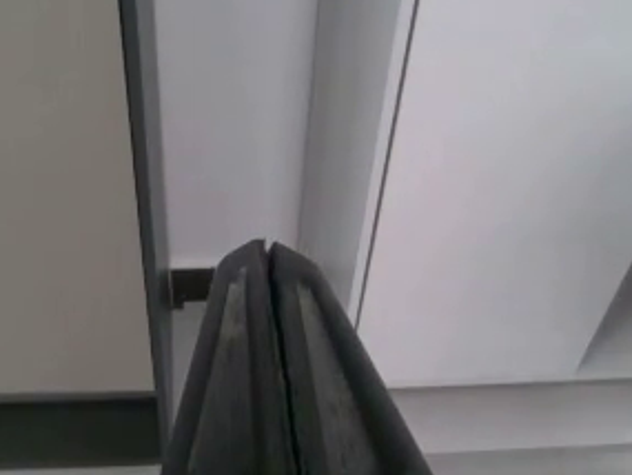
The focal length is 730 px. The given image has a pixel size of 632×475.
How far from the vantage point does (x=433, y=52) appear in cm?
49.7

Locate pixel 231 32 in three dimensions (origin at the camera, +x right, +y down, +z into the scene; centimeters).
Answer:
(-8.5, -20.0, 72.8)

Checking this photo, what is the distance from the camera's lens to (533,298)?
2.155ft

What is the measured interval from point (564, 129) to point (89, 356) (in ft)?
1.367

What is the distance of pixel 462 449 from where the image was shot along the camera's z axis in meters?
0.795

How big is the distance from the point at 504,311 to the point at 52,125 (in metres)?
0.412

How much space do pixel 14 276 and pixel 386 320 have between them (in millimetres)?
318

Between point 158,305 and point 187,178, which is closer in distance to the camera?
point 158,305

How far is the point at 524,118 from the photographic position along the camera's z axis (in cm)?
53.9

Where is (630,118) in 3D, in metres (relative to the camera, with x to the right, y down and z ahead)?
(0.217, -0.081, 0.554)

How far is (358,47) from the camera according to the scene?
57.2cm

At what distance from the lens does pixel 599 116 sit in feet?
1.799

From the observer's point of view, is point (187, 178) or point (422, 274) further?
point (187, 178)

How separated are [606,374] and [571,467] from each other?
0.129 m

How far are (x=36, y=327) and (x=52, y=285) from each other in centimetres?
5.0

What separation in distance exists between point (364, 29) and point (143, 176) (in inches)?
7.54

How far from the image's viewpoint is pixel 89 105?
1.555 feet

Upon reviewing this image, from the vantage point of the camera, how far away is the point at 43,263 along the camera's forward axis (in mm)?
545

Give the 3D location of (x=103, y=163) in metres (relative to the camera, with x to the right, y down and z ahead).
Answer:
(-0.150, -0.052, 0.501)

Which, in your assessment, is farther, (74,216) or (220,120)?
(220,120)

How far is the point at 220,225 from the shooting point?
2.862 feet
